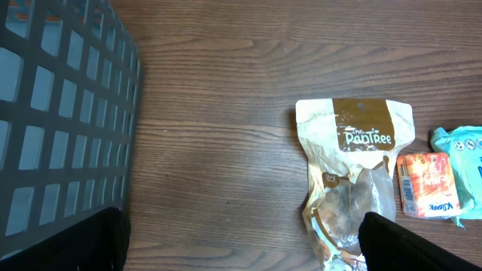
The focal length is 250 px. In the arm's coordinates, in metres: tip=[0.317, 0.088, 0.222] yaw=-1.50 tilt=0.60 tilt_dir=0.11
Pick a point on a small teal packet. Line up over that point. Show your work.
Small teal packet: pixel (459, 143)
Spot straight below the gripper: (246, 186)
Gap right in the image ≈ 0.263 m
Gap up in the image ≈ 0.056 m
Image right, in the arm's axes = (cos(yaw), sin(yaw)) = (cos(-1.50), sin(-1.50)) = (0.071, -0.997)
Image up, in the arm's axes = (-sin(yaw), cos(yaw)) = (0.997, 0.071)
Move = gap right × image right + gap up × image up = 0.263 × (0.071, -0.997) + 0.056 × (0.997, 0.071) = (0.075, -0.258) m
Goal = tip + move = (0.317, 0.088) + (0.075, -0.258) = (0.392, -0.170) m
Length of the move = √(0.075² + (-0.258)²) = 0.269 m
Already lined up (within 0.02 m)? 0.269 ≥ 0.02, so no
